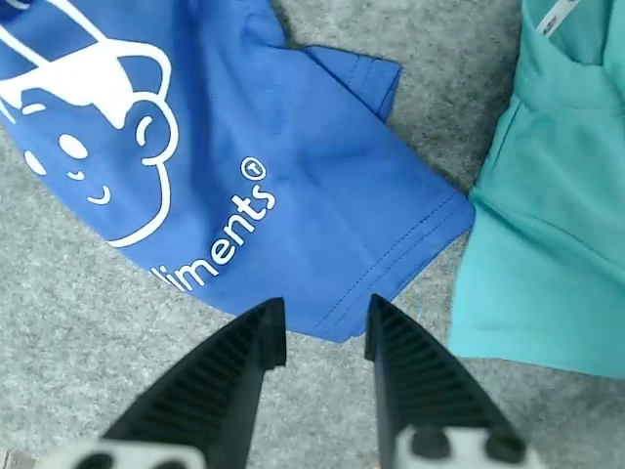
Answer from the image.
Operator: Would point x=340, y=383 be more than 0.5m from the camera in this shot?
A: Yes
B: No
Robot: B
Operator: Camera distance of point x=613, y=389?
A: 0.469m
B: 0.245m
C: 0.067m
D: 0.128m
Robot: B
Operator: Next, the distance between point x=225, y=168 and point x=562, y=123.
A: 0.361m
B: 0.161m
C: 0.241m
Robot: B
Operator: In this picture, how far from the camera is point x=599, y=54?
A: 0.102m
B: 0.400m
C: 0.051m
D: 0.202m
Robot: D
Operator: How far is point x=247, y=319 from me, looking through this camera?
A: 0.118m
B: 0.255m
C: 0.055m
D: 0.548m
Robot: A
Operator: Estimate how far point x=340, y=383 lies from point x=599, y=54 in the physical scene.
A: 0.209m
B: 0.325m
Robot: A
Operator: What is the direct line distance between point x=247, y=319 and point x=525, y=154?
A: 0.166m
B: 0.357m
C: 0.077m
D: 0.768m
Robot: A
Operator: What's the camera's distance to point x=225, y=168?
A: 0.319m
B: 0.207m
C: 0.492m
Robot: B
